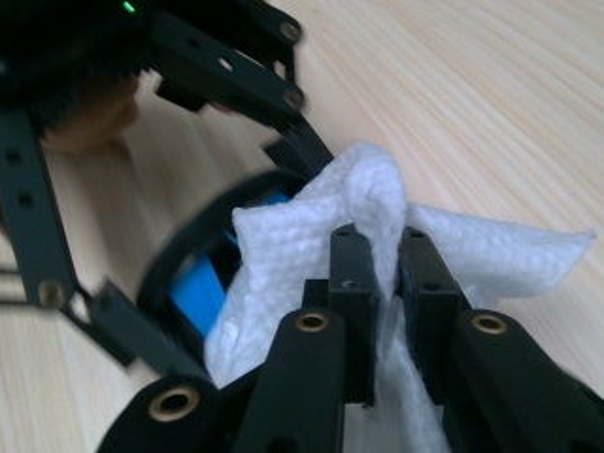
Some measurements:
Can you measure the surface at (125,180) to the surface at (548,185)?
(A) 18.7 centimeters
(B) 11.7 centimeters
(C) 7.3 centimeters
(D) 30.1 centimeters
(A)

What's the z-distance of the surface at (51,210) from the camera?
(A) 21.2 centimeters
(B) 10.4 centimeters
(B)

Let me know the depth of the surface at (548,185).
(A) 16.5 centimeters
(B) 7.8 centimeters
(A)

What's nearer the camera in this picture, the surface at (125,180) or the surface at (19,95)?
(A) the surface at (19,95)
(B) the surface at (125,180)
(A)

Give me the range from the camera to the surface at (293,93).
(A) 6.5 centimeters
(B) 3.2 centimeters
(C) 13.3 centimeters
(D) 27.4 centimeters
(C)

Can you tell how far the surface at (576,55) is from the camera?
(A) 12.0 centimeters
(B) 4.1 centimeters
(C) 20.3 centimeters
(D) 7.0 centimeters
(C)

